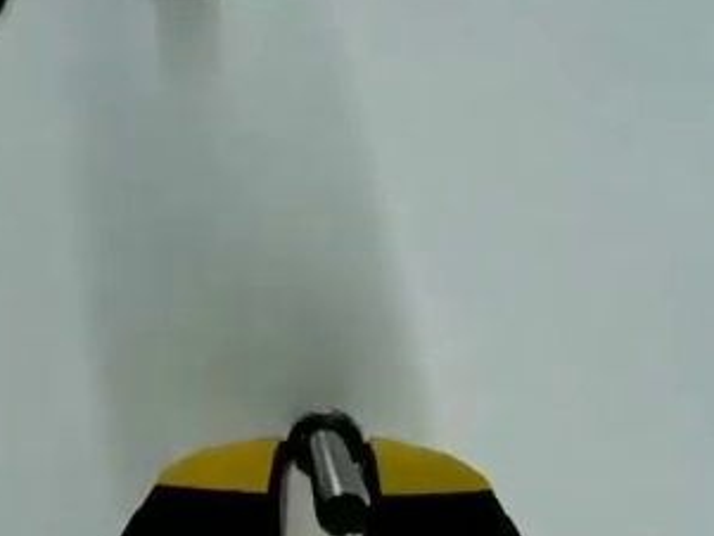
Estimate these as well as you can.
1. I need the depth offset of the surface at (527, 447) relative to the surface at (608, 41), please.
-2.5 cm
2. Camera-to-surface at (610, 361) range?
14.8 cm
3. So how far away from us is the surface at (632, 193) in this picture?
15.7 cm
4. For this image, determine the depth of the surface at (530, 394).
14.3 cm
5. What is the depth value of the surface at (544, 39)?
16.1 cm
